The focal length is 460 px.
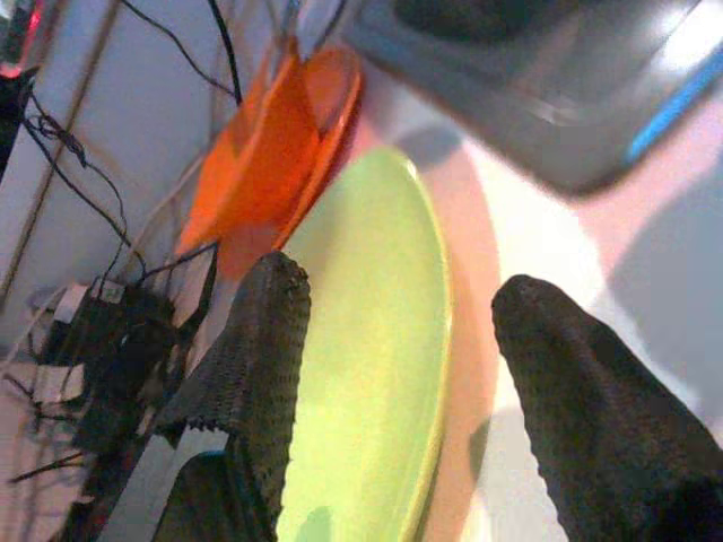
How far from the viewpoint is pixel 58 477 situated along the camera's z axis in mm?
604

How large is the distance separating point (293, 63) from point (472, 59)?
0.136m

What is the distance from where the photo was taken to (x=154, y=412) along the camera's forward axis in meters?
0.426

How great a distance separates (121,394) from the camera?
17.28 inches

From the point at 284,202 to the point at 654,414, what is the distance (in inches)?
12.32

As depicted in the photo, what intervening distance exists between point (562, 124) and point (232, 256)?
29.8 cm

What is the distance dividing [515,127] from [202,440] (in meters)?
0.165

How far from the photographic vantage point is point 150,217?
1.948 feet

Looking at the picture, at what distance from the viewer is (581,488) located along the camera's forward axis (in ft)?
0.225

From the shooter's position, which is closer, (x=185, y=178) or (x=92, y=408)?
(x=92, y=408)

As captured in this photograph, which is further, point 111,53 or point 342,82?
point 111,53

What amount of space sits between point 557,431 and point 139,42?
1.806 ft

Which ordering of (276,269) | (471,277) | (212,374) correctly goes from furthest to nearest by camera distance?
(471,277), (276,269), (212,374)

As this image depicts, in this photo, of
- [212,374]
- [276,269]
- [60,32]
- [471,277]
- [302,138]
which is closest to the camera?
[212,374]

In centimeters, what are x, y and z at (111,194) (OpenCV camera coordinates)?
(-31.3, -10.3, 56.7)

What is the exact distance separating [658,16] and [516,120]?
5.4cm

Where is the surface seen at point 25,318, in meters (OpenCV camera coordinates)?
(-0.480, 0.059, 0.648)

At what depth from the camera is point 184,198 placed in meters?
0.586

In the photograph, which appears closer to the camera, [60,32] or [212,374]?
[212,374]

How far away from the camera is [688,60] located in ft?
0.421

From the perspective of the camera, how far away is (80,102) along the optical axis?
0.498 metres

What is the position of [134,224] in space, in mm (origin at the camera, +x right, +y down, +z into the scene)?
(-298, -70, 597)

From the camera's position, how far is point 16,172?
0.519 m
